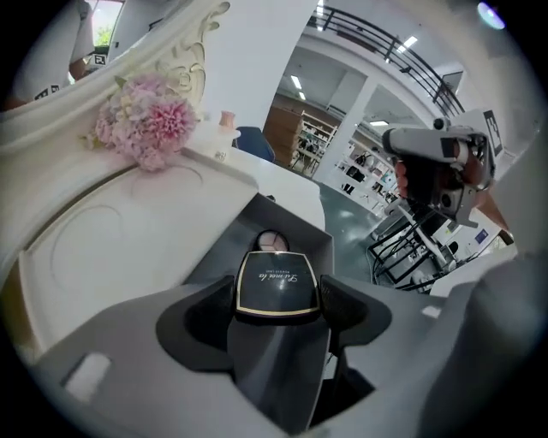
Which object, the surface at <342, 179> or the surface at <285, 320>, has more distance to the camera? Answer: Farther: the surface at <342, 179>
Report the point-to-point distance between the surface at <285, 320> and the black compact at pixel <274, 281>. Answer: Around 3.0 centimeters.
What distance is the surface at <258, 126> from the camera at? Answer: Approximately 75.8 centimeters.
